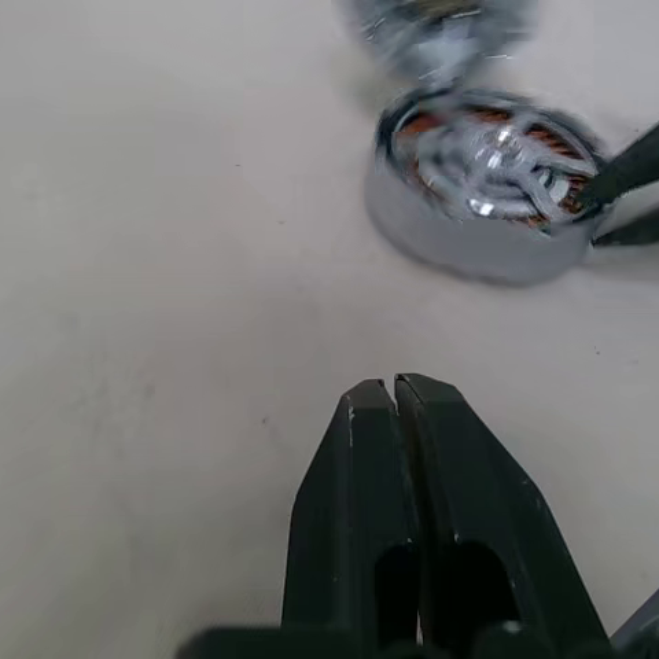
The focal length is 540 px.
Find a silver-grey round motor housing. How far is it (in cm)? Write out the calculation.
Location: (478, 175)
Endpoints: (372, 162), (610, 210)
Span in the image = sqrt((610 - 372)**2 + (210 - 162)**2) = 243 px
Actual span ~ 8.3 cm
Distance from the camera = focal length * actual span / span in the image = 540 * 8.3 / 243 = 18.4 cm
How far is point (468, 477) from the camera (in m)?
0.067
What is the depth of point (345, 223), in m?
0.187
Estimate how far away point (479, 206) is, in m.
0.173
